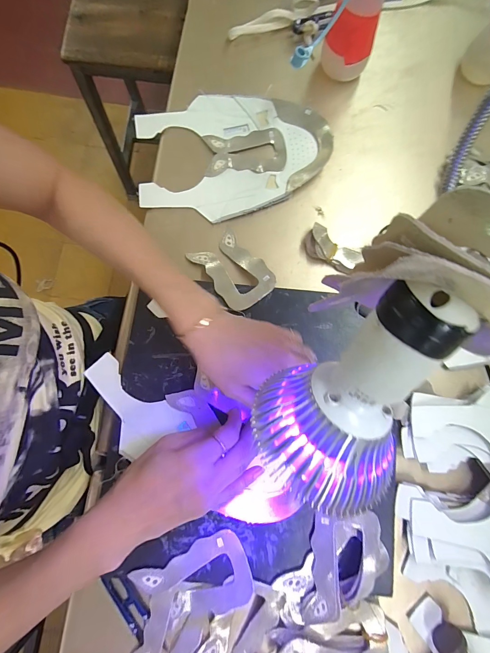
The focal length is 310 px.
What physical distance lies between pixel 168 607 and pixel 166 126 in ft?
1.83

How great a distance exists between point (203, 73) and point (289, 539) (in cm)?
59.6

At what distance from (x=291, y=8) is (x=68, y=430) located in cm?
60.9

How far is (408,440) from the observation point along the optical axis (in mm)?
349

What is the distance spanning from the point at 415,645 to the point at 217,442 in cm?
31.0

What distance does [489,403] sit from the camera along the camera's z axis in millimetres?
329

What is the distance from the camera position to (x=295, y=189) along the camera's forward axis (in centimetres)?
38.5

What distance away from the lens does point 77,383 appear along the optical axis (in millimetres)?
357

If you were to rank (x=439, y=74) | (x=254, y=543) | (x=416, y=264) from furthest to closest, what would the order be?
(x=439, y=74)
(x=254, y=543)
(x=416, y=264)

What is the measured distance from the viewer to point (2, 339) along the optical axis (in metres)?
0.21

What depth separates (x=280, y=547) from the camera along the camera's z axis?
32.9cm

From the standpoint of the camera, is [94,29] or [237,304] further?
[94,29]

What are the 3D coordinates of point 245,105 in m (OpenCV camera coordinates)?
(0.002, -0.306, 0.395)

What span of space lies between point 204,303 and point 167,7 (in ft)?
2.65

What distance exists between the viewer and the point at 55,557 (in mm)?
261

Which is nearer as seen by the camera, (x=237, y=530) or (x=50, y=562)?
(x=50, y=562)

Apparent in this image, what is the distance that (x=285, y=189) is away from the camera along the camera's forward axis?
0.39m

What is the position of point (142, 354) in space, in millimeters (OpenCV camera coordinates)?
(-112, 28, 356)

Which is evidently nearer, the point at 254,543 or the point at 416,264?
the point at 416,264

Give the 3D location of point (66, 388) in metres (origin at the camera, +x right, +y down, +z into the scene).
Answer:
(-0.189, 0.063, 0.350)

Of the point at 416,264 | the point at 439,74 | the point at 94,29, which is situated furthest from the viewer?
the point at 94,29

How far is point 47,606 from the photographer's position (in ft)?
0.88

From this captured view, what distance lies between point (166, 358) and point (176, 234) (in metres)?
0.16
